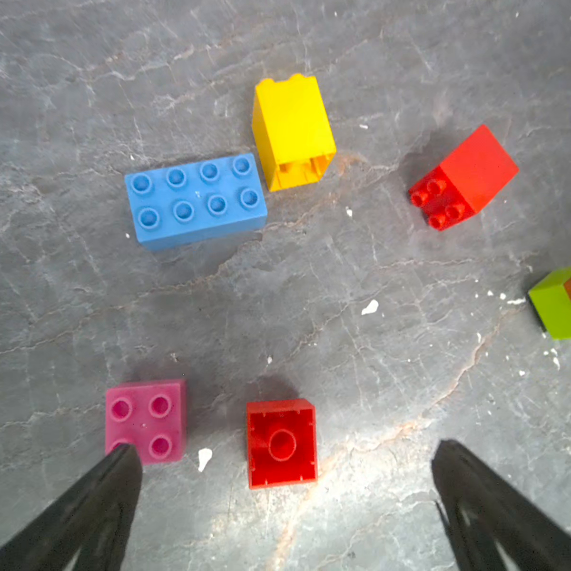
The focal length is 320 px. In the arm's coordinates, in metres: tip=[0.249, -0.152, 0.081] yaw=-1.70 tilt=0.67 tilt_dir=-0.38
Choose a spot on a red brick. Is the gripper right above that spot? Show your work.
Red brick: at (280, 443)
Where the gripper would land: (261, 425)
Offset right in the picture ≈ 0.009 m
Offset up in the picture ≈ -0.008 m
Picture right, in the arm's axes = (cos(yaw), sin(yaw)) = (cos(-1.70), sin(-1.70)) = (-0.129, -0.992)
Picture up, in the arm's axes = (-sin(yaw), cos(yaw)) = (0.992, -0.129)
Move = offset right · picture right + offset up · picture up = 0.009 · (-0.129, -0.992) + (-0.008) · (0.992, -0.129) = (-0.009, -0.008) m
New position = tip + move = (0.249, -0.152) + (-0.009, -0.008) = (0.240, -0.160) m
Distance to move = √((-0.009)² + (-0.008)²) = 0.012 m
Lined up (within 0.02 m)? 0.012 < 0.02, so yes
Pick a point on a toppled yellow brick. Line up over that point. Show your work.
Toppled yellow brick: at (294, 131)
Where the gripper would land: (261, 425)
Offset right in the picture ≈ 0.012 m
Offset up in the picture ≈ 0.131 m
Picture right, in the arm's axes = (cos(yaw), sin(yaw)) = (cos(-1.70), sin(-1.70)) = (-0.129, -0.992)
Picture up, in the arm's axes = (-sin(yaw), cos(yaw)) = (0.992, -0.129)
Move = offset right · picture right + offset up · picture up = 0.012 · (-0.129, -0.992) + 0.131 · (0.992, -0.129) = (0.128, -0.029) m
New position = tip + move = (0.249, -0.152) + (0.128, -0.029) = (0.377, -0.181) m
Distance to move = √(0.128² + (-0.029)²) = 0.131 m
Lined up already (within 0.02 m)? 0.131 ≥ 0.02, so no
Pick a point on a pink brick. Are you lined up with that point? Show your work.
Pink brick: at (146, 420)
Where the gripper would land: (261, 425)
Offset right in the picture ≈ -0.052 m
Offset up in the picture ≈ 0.003 m
Picture right, in the arm's axes = (cos(yaw), sin(yaw)) = (cos(-1.70), sin(-1.70)) = (-0.129, -0.992)
Picture up, in the arm's axes = (-sin(yaw), cos(yaw)) = (0.992, -0.129)
Move = offset right · picture right + offset up · picture up = -0.052 · (-0.129, -0.992) + 0.003 · (0.992, -0.129) = (0.010, 0.051) m
New position = tip + move = (0.249, -0.152) + (0.010, 0.051) = (0.259, -0.101) m
Distance to move = √(0.010² + 0.051²) = 0.052 m
Lined up (within 0.02 m)? 0.052 ≥ 0.02, so no
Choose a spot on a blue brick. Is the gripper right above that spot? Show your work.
Blue brick: at (197, 200)
Where the gripper would land: (261, 425)
Offset right in the picture ≈ -0.033 m
Offset up in the picture ≈ 0.100 m
Picture right, in the arm's axes = (cos(yaw), sin(yaw)) = (cos(-1.70), sin(-1.70)) = (-0.129, -0.992)
Picture up, in the arm's axes = (-sin(yaw), cos(yaw)) = (0.992, -0.129)
Move = offset right · picture right + offset up · picture up = -0.033 · (-0.129, -0.992) + 0.100 · (0.992, -0.129) = (0.103, 0.020) m
New position = tip + move = (0.249, -0.152) + (0.103, 0.020) = (0.352, -0.132) m
Distance to move = √(0.103² + 0.020²) = 0.105 m
Lined up (within 0.02 m)? 0.105 ≥ 0.02, so no
